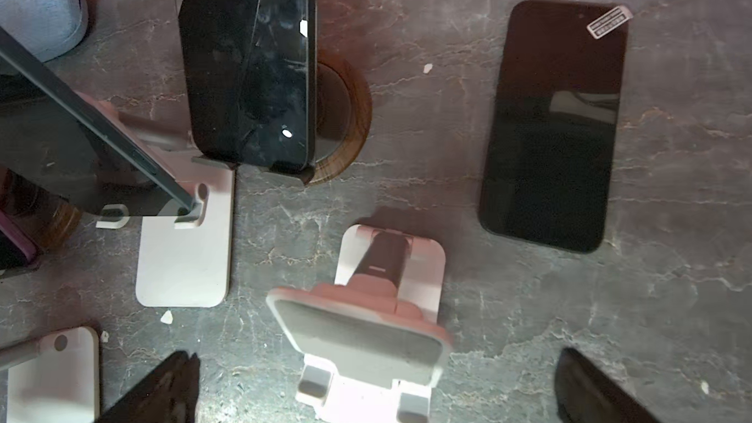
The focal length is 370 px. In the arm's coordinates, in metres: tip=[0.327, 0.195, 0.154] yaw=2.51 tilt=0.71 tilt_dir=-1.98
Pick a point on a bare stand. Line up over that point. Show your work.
Bare stand: at (361, 338)
Where the gripper would land: (381, 346)
Gap right in the picture ≈ -0.006 m
Gap up in the picture ≈ 0.002 m
Picture right, in the arm's axes = (cos(yaw), sin(yaw)) = (cos(2.51), sin(2.51)) = (-0.807, 0.590)
Picture up, in the arm's axes = (-sin(yaw), cos(yaw)) = (-0.590, -0.807)
Move = gap right * picture right + gap up * picture up = -0.006 * (-0.807, 0.590) + 0.002 * (-0.590, -0.807) = (0.004, -0.005) m
Target = tip + move = (0.327, 0.195) + (0.004, -0.005) = (0.331, 0.190) m
Distance to move = sqrt(0.004^2 + (-0.005)^2) = 0.006 m
Lined up to begin with (within 0.02 m)? 0.006 < 0.02, so yes
